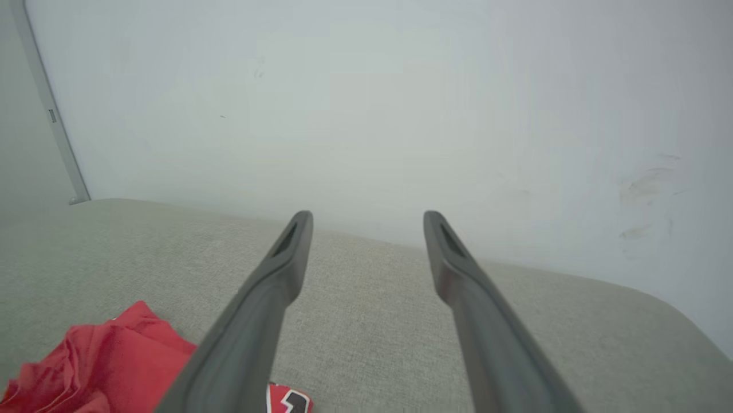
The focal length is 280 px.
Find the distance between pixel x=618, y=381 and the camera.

I'd say 24.6 centimetres.

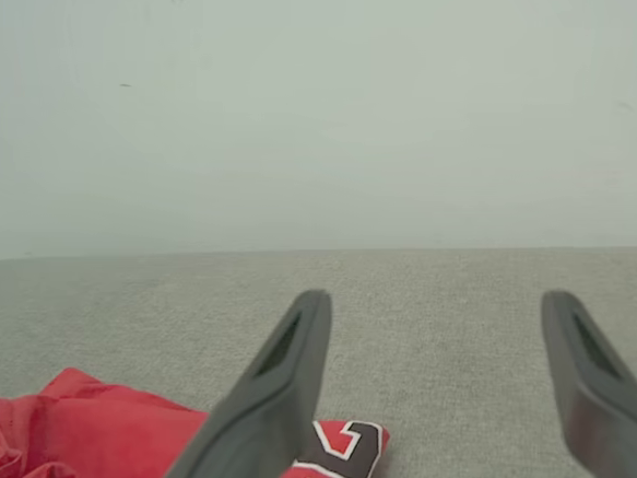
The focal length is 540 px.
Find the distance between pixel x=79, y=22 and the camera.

I'd say 74.0 centimetres.

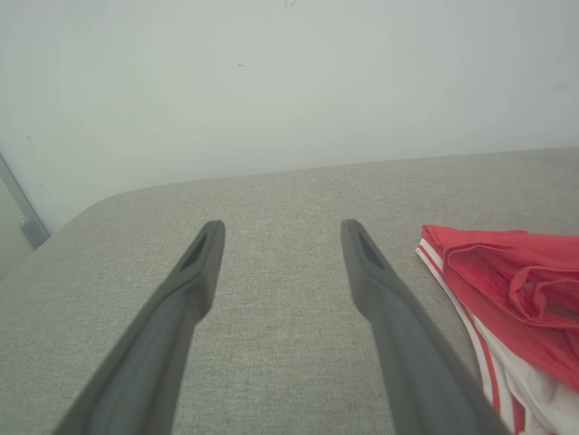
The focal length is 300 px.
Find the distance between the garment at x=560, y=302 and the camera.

I'd say 16.9 centimetres.

